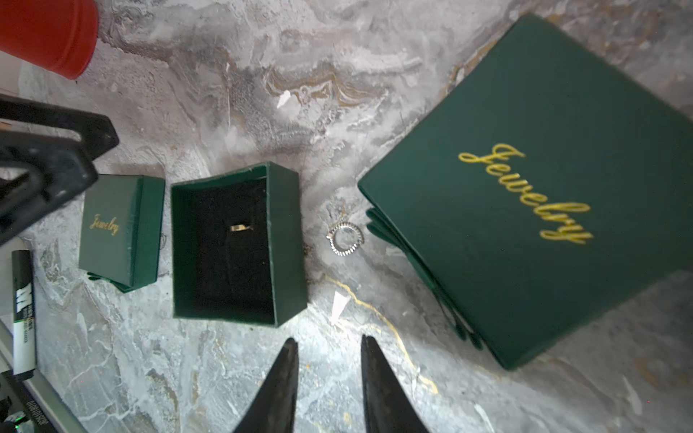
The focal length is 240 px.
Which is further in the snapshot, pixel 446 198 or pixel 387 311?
pixel 387 311

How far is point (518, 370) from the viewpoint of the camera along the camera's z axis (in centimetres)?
11.1

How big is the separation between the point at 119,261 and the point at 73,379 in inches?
6.98

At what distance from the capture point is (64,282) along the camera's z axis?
0.903ft

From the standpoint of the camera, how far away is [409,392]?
128 millimetres

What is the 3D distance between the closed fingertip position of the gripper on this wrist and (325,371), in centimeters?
6.5

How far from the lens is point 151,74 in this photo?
228 mm

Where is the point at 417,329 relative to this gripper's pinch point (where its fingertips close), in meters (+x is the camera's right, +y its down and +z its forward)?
(0.044, 0.007, 0.032)

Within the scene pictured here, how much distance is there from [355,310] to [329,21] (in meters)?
0.169

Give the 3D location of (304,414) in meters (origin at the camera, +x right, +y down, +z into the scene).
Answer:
(-0.018, 0.117, 0.151)

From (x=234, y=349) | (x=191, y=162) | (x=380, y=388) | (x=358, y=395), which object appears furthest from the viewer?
(x=191, y=162)

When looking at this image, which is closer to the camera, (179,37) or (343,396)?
(343,396)

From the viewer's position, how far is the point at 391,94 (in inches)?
5.45

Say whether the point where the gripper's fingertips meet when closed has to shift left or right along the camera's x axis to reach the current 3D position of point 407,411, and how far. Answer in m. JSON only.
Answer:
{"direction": "right", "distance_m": 0.018}

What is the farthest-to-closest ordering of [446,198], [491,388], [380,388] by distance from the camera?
[491,388] > [446,198] > [380,388]

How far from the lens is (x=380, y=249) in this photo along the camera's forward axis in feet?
0.450

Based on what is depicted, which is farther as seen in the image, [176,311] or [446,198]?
[176,311]

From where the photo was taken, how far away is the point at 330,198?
5.93 inches

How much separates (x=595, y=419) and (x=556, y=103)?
0.120 m

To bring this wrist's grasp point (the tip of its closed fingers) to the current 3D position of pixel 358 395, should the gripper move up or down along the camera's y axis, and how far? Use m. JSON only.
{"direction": "down", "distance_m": 0.046}

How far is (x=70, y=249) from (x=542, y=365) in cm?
42.3

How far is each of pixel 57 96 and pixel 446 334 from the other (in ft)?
1.579

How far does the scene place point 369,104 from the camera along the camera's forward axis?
143mm

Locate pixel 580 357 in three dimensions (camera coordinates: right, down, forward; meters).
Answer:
(0.105, 0.057, 0.102)

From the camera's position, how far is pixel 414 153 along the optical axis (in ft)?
0.323

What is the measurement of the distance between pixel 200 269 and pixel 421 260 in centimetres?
15.5

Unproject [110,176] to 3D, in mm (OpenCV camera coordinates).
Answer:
(-191, -29, 209)
